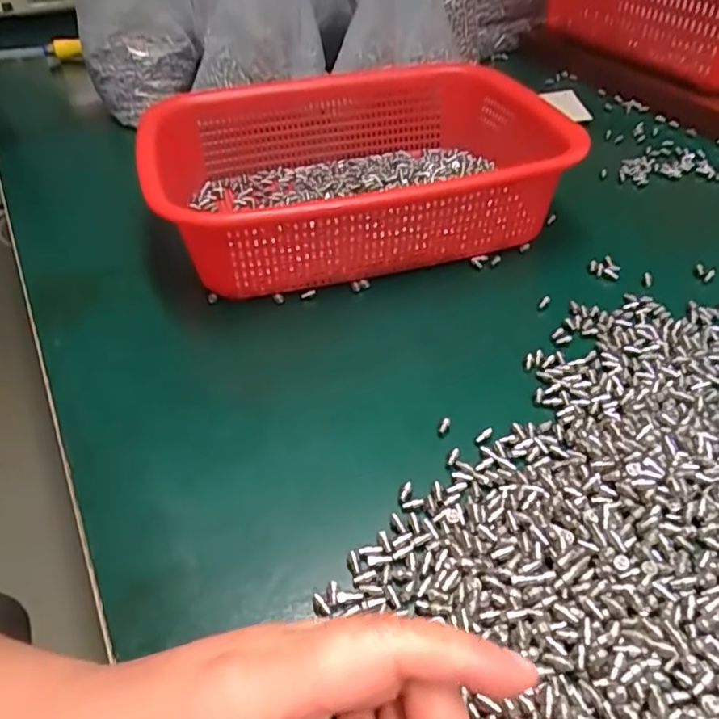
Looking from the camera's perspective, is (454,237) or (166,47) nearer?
(454,237)

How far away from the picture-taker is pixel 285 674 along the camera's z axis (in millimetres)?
160

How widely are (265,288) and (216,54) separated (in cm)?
32.5

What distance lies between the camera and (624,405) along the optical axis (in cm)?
30.6

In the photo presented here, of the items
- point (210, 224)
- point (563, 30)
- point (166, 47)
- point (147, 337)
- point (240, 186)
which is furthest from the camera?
point (563, 30)

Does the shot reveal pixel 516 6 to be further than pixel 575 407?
Yes

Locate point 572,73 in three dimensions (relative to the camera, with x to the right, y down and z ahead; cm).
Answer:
(23.7, -31.8, 66.3)

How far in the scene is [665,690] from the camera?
209 millimetres

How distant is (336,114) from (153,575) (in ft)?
1.281

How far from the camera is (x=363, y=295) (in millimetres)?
402

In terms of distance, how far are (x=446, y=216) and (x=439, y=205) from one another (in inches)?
0.49

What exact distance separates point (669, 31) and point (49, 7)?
0.954 meters

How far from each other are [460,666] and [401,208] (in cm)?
26.0

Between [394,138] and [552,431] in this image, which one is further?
[394,138]

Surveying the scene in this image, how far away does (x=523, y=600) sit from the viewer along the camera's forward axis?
23.0 centimetres

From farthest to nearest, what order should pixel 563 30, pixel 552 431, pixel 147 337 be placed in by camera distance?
pixel 563 30 → pixel 147 337 → pixel 552 431

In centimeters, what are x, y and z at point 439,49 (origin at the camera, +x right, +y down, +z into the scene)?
(7.2, -27.7, 53.1)

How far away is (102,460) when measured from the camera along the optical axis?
1.000 feet

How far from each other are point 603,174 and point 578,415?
0.936 feet

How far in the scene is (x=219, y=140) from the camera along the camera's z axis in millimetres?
488

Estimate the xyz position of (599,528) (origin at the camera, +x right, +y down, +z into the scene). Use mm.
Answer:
(100, 70, 247)

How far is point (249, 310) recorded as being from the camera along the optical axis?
39.1 cm

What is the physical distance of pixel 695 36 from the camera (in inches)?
21.86
